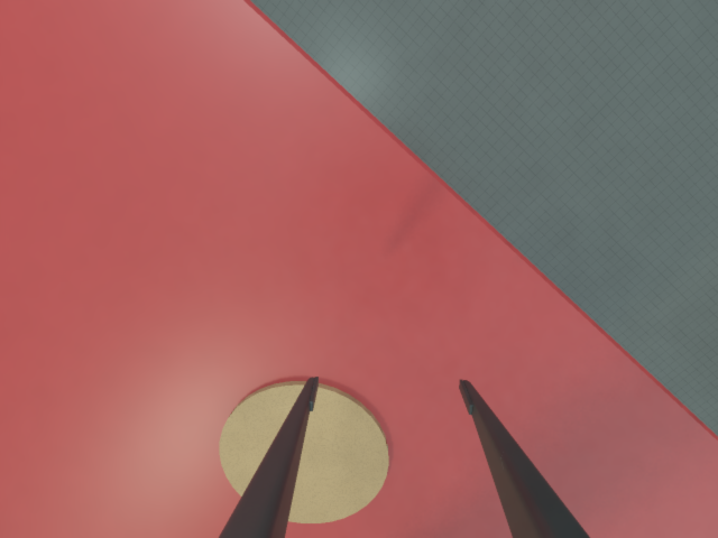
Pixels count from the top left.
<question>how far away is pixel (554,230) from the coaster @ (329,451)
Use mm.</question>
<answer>It's about 800 mm.</answer>
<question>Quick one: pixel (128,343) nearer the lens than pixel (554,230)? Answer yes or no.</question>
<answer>yes</answer>
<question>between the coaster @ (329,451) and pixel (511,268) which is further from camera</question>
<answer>The more distant is the coaster @ (329,451).</answer>
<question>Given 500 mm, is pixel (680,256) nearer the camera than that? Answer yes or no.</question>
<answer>no</answer>
